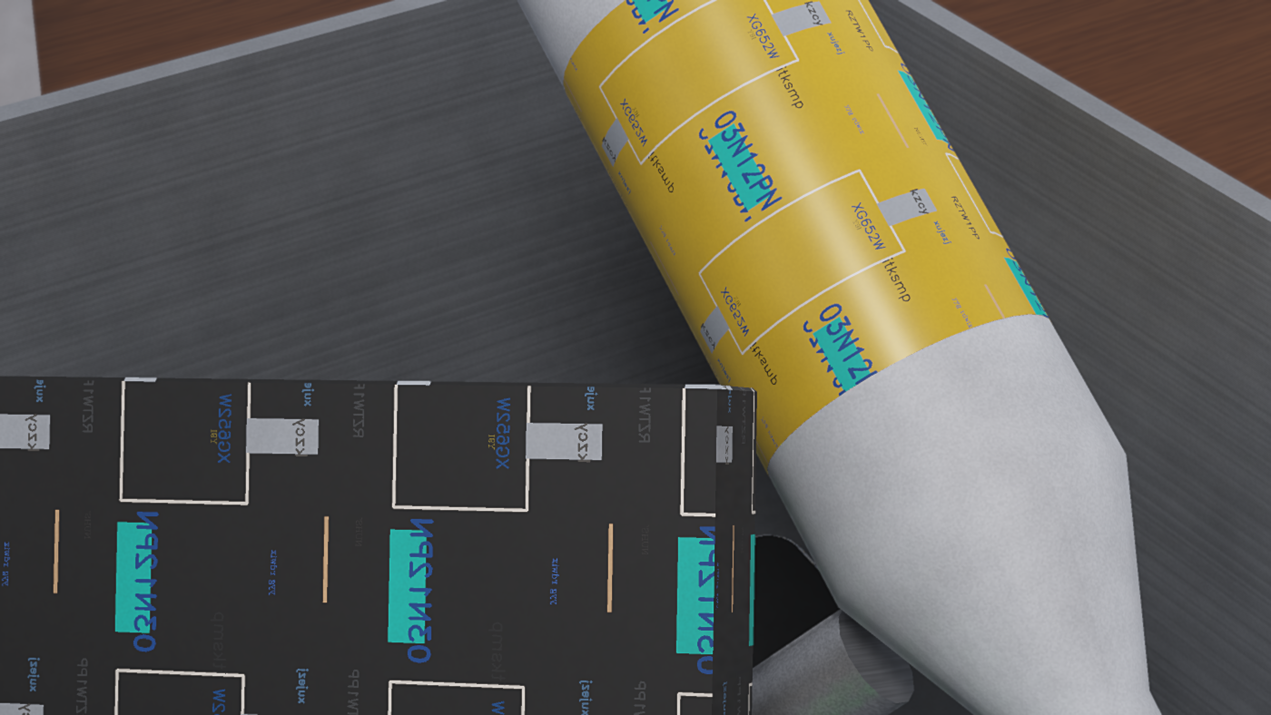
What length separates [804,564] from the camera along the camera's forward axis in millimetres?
915

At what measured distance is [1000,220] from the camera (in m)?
0.861

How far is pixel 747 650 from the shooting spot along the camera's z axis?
67.8cm

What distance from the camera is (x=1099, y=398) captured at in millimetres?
846

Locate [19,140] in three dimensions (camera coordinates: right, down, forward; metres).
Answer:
(-0.159, -0.056, 0.811)

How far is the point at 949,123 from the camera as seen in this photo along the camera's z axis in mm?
868

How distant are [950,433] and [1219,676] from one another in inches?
6.85

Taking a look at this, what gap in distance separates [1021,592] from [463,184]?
26.3cm

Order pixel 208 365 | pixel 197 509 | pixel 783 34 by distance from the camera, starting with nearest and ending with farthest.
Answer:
pixel 197 509, pixel 783 34, pixel 208 365

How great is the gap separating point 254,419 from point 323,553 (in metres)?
0.033

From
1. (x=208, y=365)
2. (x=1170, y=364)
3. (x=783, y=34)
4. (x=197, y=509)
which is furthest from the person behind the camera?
(x=208, y=365)

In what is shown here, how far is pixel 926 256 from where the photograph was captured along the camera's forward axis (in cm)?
71.7

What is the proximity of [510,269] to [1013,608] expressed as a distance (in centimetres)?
26.9

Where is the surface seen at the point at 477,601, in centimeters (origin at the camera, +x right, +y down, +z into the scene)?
(-3.4, 5.2, 66.6)

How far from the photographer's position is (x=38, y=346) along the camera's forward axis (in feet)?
2.767

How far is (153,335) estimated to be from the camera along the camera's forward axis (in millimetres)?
863

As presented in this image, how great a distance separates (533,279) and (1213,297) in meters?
0.225

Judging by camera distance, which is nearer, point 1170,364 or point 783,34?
point 783,34

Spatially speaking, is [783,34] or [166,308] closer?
[783,34]

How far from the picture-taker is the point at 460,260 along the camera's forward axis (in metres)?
0.914

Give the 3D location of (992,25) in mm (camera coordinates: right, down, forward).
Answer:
(304, -282, 2667)

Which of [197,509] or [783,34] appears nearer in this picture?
[197,509]

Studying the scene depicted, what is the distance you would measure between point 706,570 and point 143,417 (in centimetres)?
13.2
